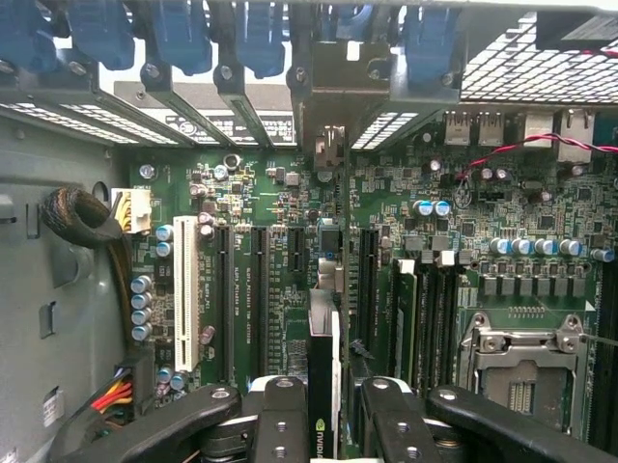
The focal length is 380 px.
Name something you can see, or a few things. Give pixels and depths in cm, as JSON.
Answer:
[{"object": "gpu", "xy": [323, 386], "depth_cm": 11.6}, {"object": "green motherboard", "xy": [483, 222], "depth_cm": 21.7}]

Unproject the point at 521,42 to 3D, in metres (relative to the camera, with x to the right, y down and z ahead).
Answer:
(0.064, -0.058, 0.113)

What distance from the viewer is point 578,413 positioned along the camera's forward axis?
22.7 centimetres

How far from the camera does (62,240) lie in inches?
6.60

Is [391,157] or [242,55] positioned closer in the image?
[242,55]

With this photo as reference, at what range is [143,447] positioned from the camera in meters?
0.076

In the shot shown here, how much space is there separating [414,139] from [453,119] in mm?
23

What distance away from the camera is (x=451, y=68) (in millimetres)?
102

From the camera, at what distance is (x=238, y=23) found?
0.296 ft

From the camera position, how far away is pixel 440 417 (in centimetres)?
9.4

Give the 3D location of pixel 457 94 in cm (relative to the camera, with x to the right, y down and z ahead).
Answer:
(4.2, -4.0, 10.6)

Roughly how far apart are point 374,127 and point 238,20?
0.235ft

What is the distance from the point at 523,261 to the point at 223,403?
19.4 cm

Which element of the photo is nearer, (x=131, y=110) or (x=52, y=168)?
(x=131, y=110)

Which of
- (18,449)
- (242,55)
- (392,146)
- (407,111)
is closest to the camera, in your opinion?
(242,55)

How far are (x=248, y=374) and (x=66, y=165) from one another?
0.146 meters

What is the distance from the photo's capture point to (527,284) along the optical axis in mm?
216

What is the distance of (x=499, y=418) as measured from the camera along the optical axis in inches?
3.50
